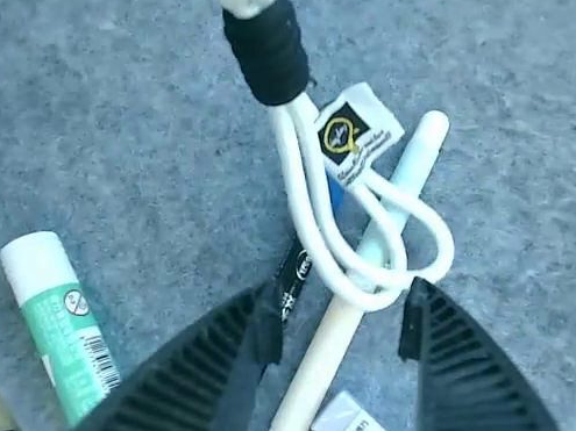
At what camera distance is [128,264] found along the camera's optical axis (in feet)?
0.658

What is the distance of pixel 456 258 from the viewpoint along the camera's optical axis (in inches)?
7.52

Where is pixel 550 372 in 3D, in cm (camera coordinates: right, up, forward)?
(9.1, -5.4, 18.0)

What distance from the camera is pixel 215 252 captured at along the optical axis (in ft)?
0.653

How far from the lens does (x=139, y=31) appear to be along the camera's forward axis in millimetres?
221

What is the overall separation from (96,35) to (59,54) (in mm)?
16

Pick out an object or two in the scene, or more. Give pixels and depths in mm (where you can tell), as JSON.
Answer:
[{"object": "zipper cord", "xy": [304, 177]}, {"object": "white pen", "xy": [405, 177], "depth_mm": 191}]

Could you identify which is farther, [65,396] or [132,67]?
[132,67]

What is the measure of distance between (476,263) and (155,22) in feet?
0.532

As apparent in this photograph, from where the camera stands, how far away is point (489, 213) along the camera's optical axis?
7.62 inches

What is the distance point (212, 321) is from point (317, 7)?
0.156 m

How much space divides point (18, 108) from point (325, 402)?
6.53 inches

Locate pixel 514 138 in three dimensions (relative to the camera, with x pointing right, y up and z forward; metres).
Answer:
(0.088, 0.030, 0.199)

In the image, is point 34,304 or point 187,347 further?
point 34,304

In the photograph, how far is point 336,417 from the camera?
17.8cm

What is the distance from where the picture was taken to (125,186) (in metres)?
0.207

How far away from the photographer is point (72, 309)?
0.183 m
